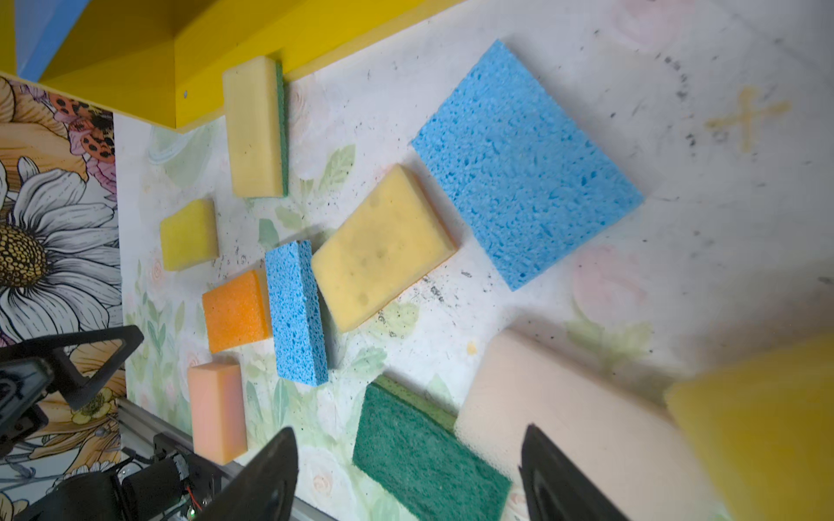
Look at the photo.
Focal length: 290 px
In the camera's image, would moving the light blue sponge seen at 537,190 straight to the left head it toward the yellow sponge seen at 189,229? yes
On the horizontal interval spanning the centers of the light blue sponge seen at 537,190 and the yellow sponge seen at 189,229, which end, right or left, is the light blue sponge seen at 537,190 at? right
